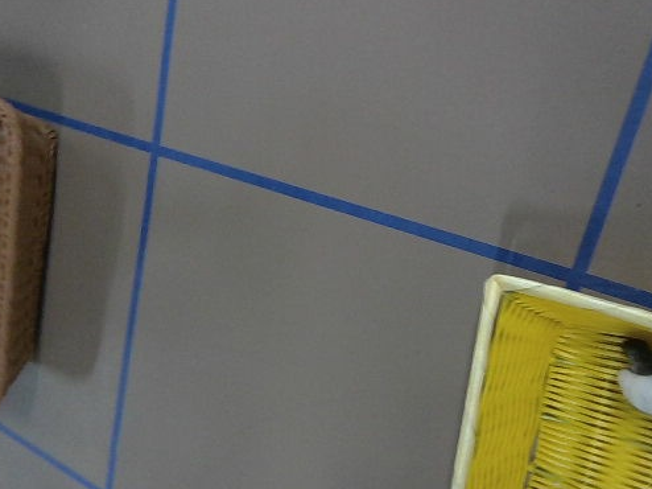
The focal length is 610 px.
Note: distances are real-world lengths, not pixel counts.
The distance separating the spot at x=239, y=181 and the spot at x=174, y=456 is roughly 0.299 metres.
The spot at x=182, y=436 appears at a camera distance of 0.619 metres.
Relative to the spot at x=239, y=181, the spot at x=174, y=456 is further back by 0.083 metres.
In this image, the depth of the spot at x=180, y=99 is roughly 0.565 metres.
